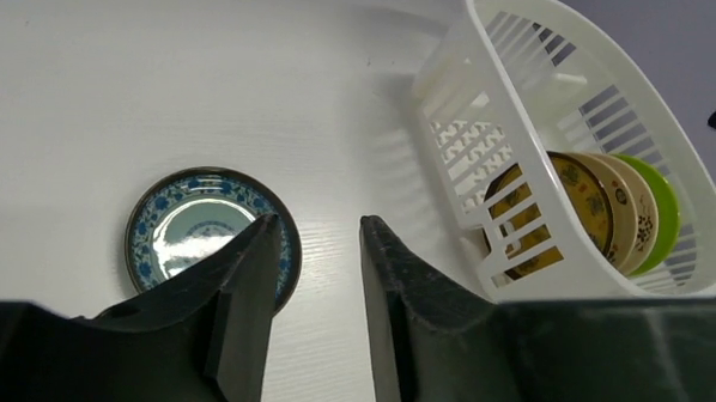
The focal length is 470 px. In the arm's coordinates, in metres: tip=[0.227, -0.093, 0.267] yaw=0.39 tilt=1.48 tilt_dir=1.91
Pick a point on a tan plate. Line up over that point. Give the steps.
Tan plate: at (622, 201)
Where the gripper would land: (173, 366)
Gap right in the picture ≈ 0.390 m
Gap up in the picture ≈ 0.162 m
Picture right, in the arm's axes = (cos(yaw), sin(yaw)) = (cos(0.39), sin(0.39)) = (0.925, 0.380)
Picture up, in the arm's axes = (-sin(yaw), cos(yaw)) = (-0.380, 0.925)
Move = gap right × picture right + gap up × picture up = 0.390 × (0.925, 0.380) + 0.162 × (-0.380, 0.925) = (0.299, 0.298) m
Target = tip + move = (0.227, -0.093) + (0.299, 0.298) = (0.526, 0.205) m
Distance to move = √(0.299² + 0.298²) = 0.422 m
Lined up before the move (within 0.02 m)? 0.422 ≥ 0.02, so no
